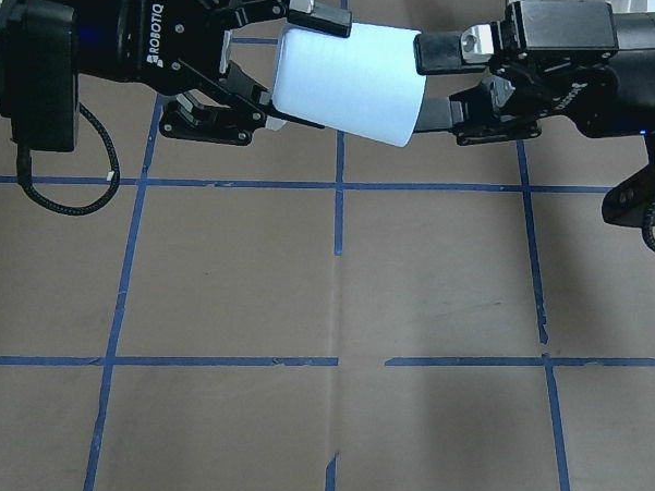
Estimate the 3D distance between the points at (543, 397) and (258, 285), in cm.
35.2
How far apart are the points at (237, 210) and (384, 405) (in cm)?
30.8
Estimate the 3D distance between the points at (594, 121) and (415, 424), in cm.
46.3
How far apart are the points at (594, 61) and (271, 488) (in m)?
0.550
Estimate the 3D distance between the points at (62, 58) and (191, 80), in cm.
9.5
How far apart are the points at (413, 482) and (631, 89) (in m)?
0.502
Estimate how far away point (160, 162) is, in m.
0.977
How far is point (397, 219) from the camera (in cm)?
94.6
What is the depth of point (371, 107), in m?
0.458
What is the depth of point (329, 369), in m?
0.847
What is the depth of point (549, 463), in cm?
80.7
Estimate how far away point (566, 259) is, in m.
0.936
